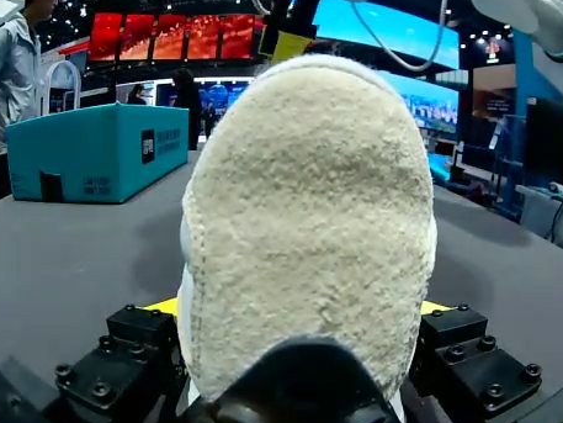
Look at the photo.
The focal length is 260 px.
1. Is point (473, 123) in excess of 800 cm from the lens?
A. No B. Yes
A
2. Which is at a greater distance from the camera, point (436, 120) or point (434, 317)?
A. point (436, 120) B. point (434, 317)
A
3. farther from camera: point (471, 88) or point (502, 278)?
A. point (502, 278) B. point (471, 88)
B
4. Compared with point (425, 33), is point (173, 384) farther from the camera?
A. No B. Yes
A
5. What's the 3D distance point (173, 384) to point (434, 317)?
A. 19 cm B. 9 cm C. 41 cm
B
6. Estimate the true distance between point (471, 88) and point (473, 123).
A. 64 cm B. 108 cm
A
